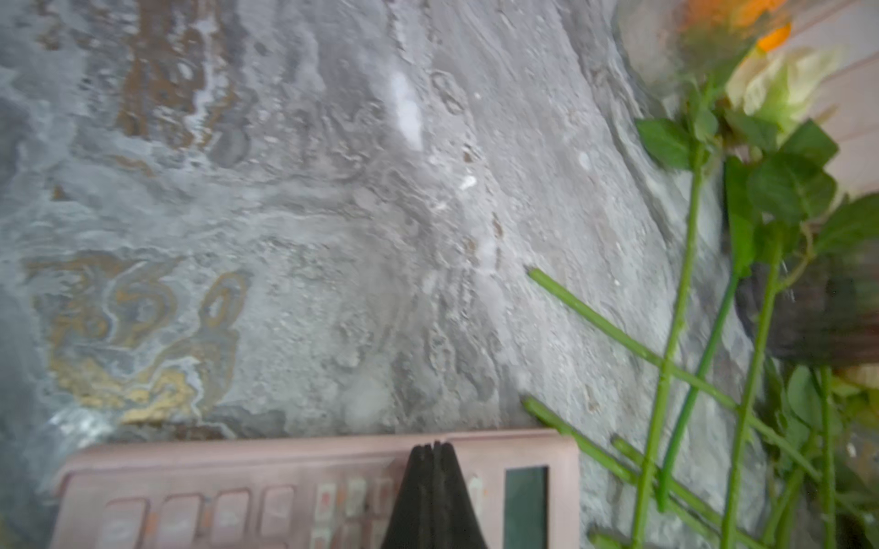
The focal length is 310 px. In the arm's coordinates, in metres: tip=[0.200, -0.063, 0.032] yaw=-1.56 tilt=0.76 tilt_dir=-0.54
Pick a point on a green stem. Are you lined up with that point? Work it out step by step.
Green stem: pixel (666, 471)
Going straight down, the gripper lands at: (404, 433)
Offset right in the picture ~ 0.153 m
Offset up in the picture ~ -0.037 m
Picture right, in the arm's axes = (cos(yaw), sin(yaw)) = (cos(-1.56), sin(-1.56)) = (0.011, -1.000)
Picture up, in the arm's axes = (-sin(yaw), cos(yaw)) = (1.000, 0.011)
Move = offset right * picture right + offset up * picture up = 0.153 * (0.011, -1.000) + (-0.037) * (1.000, 0.011) = (-0.035, -0.153) m
Goal = tip + move = (0.200, -0.063) + (-0.035, -0.153) = (0.165, -0.216) m
Distance to move = sqrt((-0.035)**2 + (-0.153)**2) = 0.157 m
Lined up (within 0.02 m)? 0.157 >= 0.02, so no
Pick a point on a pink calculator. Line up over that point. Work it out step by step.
Pink calculator: pixel (288, 492)
Going straight down, the gripper lands at: (404, 433)
Offset right in the picture ~ -0.040 m
Offset up in the picture ~ -0.005 m
Picture right, in the arm's axes = (cos(yaw), sin(yaw)) = (cos(-1.56), sin(-1.56)) = (0.011, -1.000)
Picture up, in the arm's axes = (-sin(yaw), cos(yaw)) = (1.000, 0.011)
Move = offset right * picture right + offset up * picture up = -0.040 * (0.011, -1.000) + (-0.005) * (1.000, 0.011) = (-0.005, 0.040) m
Goal = tip + move = (0.200, -0.063) + (-0.005, 0.040) = (0.195, -0.023) m
Distance to move = sqrt((-0.005)**2 + 0.040**2) = 0.040 m
Lined up to begin with (within 0.02 m)? 0.040 >= 0.02, so no
